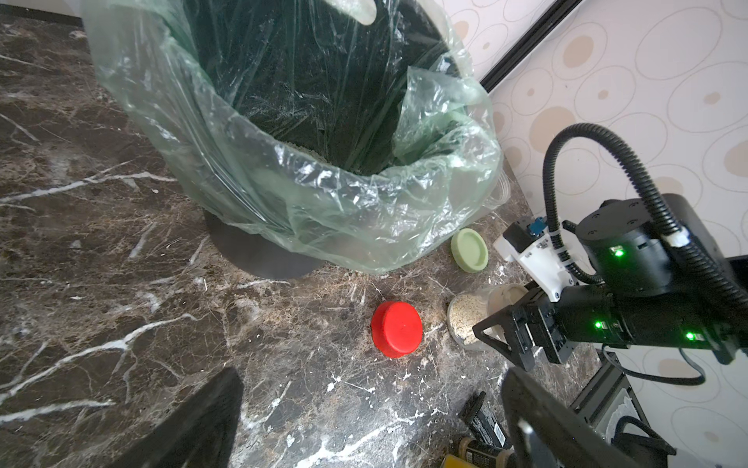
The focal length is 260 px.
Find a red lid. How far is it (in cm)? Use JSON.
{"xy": [396, 320], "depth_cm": 35.5}
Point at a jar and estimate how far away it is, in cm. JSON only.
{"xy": [476, 304], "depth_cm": 46.8}
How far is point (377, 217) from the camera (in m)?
0.132
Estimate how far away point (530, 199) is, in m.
0.731
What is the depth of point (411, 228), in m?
0.154
